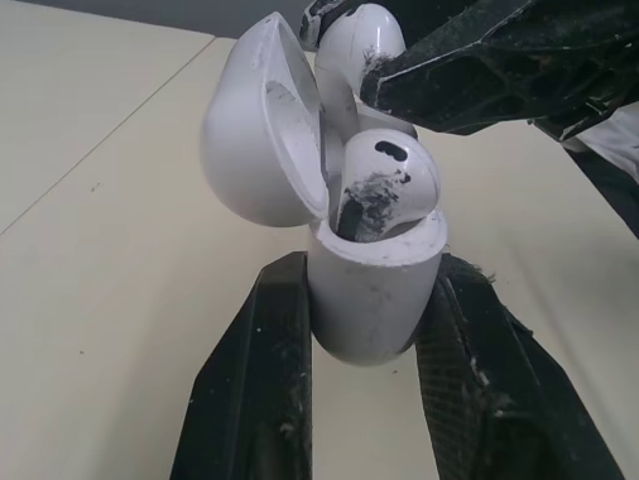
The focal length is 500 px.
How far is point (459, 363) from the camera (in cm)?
6.5
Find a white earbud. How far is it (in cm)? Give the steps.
Location: (392, 186)
Edge pixels: (384, 237), (397, 132)
Size in pixels = sqrt((397 - 384)**2 + (237 - 132)**2) = 106 px
Actual size ~ 1.5 cm
Distance from the camera = focal length * actual size / size in pixels = 500 * 1.5 / 106 = 7.1 cm
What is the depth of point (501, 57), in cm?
8.5
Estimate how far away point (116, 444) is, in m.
0.176
